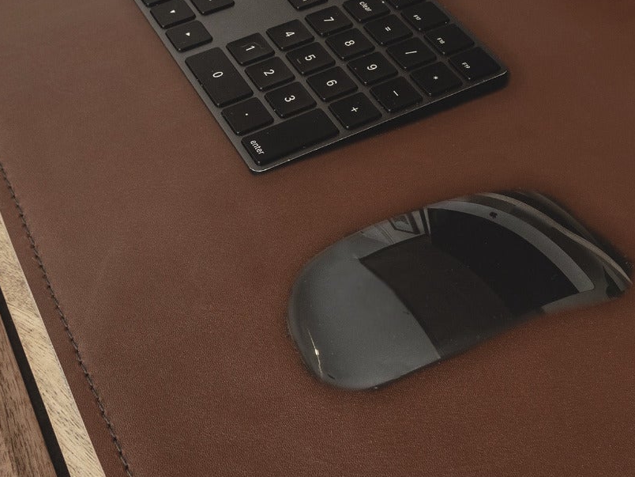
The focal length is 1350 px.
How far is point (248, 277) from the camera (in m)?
0.489
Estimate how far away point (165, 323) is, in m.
0.475
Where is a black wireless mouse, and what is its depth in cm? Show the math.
Position in the image: (444, 285)
Edges: (288, 328), (600, 238)
Apparent size = sqrt((600 - 288)^2 + (328 - 238)^2) = 325 px
Real size ≈ 11.4 cm
Depth = focal length * real size / apparent size = 1350 * 11.4 / 325 = 47.4 cm
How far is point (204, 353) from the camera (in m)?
0.467
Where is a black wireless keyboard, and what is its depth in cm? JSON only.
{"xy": [258, 5], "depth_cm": 59.4}
